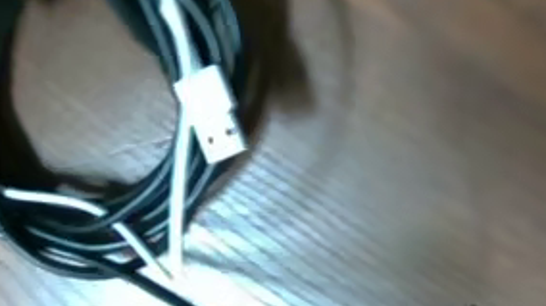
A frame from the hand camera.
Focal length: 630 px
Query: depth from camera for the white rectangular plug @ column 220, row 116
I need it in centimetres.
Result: about 17.9cm
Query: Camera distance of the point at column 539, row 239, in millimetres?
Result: about 189mm
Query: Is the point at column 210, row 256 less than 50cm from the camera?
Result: yes
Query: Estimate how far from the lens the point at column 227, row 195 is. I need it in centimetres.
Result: about 21.3cm
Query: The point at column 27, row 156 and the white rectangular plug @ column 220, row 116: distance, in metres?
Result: about 0.097m
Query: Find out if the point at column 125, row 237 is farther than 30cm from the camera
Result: no
